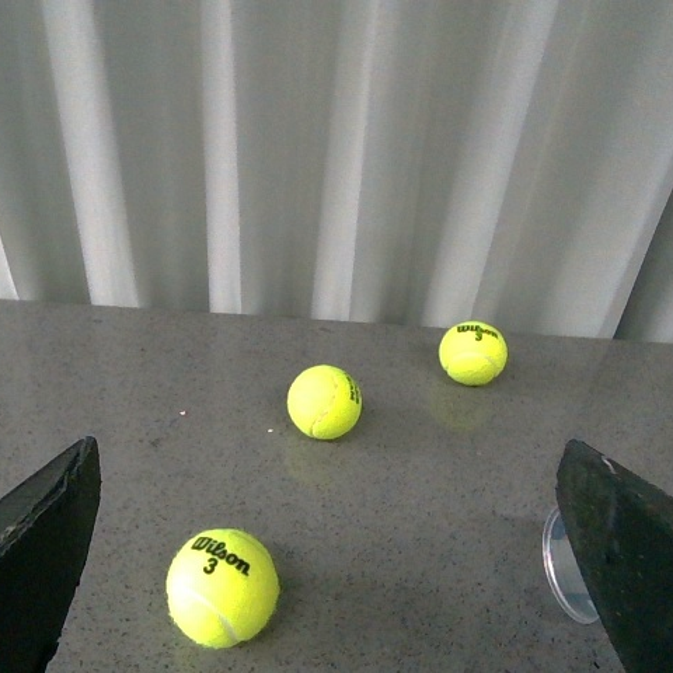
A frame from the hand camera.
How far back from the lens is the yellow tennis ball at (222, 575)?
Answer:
I'd say 12.8 inches.
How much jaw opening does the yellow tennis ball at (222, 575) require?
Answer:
I'd say 2.6 inches.
